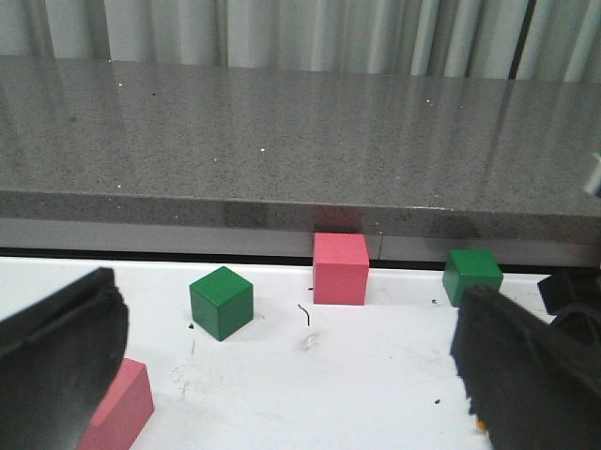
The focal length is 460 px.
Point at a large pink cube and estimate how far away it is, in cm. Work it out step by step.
Location: (341, 258)
Edges: (339, 304), (342, 234)
Span in the image = sqrt((342 - 339)^2 + (304 - 234)^2) = 70 px
Actual span ≈ 8.2 cm
Depth = focal length * actual span / span in the image = 460 * 8.2 / 70 = 53.9 cm
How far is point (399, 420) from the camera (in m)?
0.411
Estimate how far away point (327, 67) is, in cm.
111.3
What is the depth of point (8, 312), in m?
0.507
